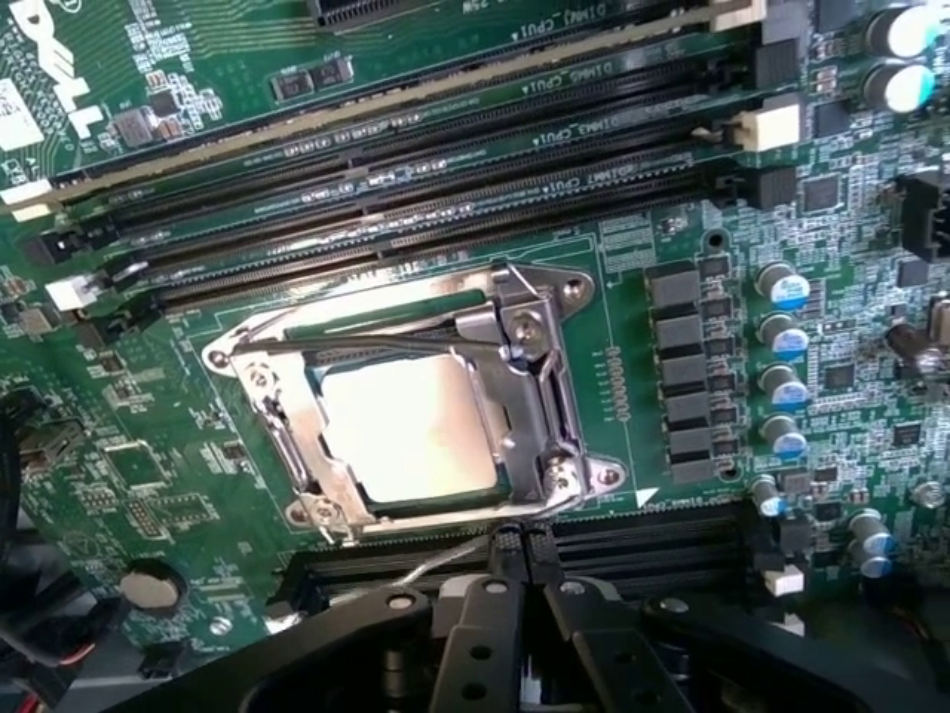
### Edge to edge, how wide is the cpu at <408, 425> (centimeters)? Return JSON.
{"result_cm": 4.4}

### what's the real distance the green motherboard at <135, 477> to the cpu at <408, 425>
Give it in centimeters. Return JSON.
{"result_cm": 9.7}

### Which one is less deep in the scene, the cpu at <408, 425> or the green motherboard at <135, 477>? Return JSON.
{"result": "cpu"}

